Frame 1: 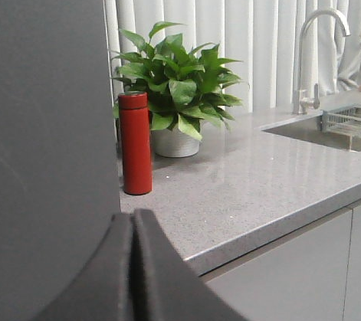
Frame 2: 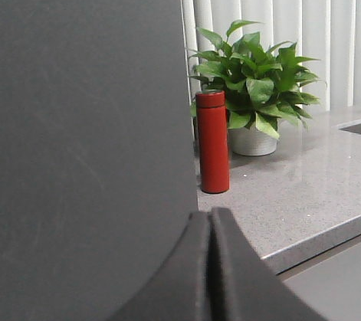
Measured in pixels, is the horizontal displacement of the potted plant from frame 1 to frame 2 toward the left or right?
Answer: right
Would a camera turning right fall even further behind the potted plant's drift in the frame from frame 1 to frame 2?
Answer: no
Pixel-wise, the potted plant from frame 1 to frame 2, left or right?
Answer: right
